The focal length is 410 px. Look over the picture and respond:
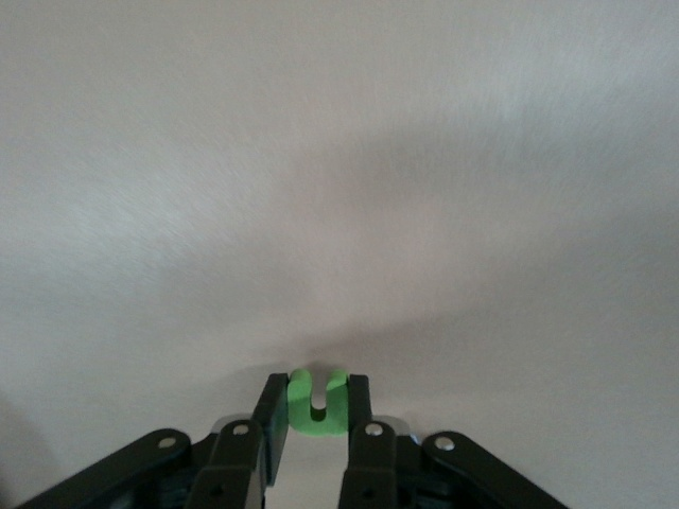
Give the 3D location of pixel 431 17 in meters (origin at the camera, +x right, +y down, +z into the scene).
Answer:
(0.032, -0.089, 0.150)

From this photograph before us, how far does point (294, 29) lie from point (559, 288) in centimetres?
14.5

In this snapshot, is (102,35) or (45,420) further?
(45,420)

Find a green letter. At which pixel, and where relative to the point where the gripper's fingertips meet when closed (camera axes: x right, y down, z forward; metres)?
(318,426), offset (0.001, 0.000, -0.013)

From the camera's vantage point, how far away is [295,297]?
0.169m

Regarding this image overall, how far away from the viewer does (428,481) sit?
0.347 feet

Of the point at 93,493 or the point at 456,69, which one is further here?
the point at 456,69

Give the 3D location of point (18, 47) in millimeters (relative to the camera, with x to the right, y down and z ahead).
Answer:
(-121, -79, 153)

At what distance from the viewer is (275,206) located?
0.163 metres

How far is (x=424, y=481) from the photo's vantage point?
0.106 m

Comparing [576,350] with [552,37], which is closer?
[552,37]

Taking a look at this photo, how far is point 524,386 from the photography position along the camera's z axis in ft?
0.574

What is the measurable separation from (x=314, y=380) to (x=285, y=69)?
125 millimetres

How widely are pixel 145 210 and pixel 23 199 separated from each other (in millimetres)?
49

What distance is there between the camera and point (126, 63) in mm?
154

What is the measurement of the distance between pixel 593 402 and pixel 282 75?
0.186 m

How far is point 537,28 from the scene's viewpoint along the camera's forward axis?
5.91 inches

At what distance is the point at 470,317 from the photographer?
17.0 cm
